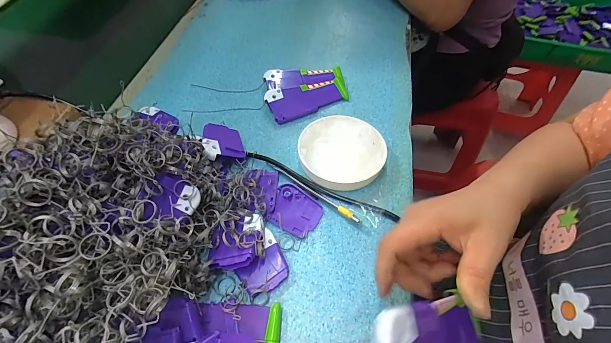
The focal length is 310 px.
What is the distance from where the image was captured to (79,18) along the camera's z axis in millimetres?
1077

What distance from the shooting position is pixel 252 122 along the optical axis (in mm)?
439

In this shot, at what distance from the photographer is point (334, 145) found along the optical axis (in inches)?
15.37

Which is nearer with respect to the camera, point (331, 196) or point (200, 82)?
point (331, 196)

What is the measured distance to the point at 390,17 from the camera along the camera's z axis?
59.5 centimetres

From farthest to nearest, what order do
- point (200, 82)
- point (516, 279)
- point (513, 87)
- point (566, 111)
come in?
point (513, 87) → point (566, 111) → point (200, 82) → point (516, 279)

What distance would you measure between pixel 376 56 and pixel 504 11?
13.23 inches

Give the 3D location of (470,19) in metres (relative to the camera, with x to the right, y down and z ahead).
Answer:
(0.332, -0.306, 0.617)

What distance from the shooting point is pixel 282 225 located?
342 mm

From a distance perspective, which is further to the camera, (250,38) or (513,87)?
(513,87)

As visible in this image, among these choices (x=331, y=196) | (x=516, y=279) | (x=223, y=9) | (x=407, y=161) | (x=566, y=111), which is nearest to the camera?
(x=516, y=279)

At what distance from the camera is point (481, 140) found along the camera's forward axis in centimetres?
92.2

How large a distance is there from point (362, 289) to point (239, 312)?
0.398ft

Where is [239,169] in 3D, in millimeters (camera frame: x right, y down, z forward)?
(-85, -2, 392)

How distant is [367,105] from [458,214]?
260 mm

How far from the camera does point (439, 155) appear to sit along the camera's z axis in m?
1.241

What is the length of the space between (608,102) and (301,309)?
13.79 inches

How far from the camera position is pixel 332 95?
0.459m

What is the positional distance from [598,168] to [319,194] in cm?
24.8

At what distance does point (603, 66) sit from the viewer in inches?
36.04

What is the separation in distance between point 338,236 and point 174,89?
0.343 m

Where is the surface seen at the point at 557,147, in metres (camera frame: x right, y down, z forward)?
(0.260, -0.025, 0.316)

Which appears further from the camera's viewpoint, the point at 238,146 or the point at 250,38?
the point at 250,38
